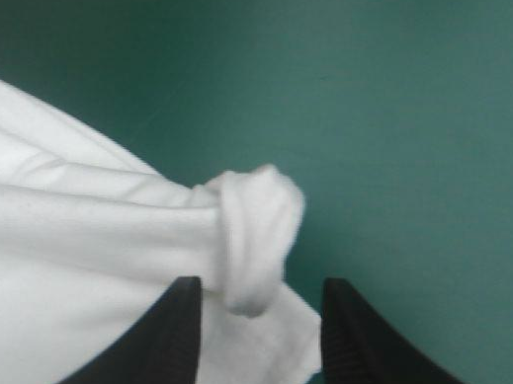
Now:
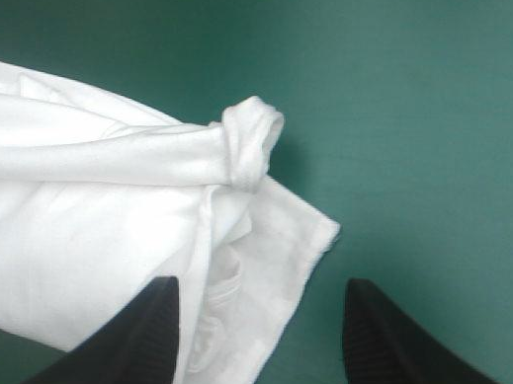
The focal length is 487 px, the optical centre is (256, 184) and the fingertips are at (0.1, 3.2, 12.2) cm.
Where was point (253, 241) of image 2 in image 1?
[219, 344]
